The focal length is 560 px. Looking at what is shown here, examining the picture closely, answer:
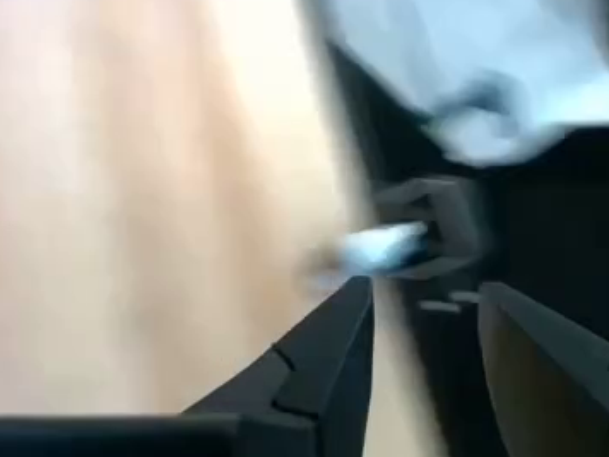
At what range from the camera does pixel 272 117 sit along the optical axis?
11.03 inches

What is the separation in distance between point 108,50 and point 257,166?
7.8 cm

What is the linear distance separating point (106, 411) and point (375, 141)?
0.212 m

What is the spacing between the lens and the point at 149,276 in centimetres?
20.8

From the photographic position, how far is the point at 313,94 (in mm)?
308

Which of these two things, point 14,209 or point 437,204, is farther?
point 437,204

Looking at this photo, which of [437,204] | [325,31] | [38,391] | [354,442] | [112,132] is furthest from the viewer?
[325,31]

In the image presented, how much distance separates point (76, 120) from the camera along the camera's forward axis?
0.684 feet

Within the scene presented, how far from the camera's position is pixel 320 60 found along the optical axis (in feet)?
1.063

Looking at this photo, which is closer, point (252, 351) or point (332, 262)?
point (252, 351)

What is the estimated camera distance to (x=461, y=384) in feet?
1.011

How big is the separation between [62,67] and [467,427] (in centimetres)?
26.1

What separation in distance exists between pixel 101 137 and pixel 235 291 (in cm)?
7.7

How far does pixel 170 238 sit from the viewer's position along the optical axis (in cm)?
21.9

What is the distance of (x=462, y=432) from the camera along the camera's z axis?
0.297 metres

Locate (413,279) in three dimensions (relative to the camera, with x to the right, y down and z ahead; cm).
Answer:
(5.6, 2.6, 28.1)

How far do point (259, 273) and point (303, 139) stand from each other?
8.3 cm

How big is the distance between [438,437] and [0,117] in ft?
0.786

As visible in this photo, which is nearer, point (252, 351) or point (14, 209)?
point (14, 209)

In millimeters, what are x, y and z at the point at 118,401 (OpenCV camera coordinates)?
(-58, 55, 187)

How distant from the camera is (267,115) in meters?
0.278

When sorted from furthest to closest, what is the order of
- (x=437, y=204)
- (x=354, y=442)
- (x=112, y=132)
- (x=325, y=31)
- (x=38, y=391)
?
(x=325, y=31)
(x=437, y=204)
(x=112, y=132)
(x=38, y=391)
(x=354, y=442)

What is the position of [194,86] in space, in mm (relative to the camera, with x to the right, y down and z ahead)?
(-48, -63, 252)
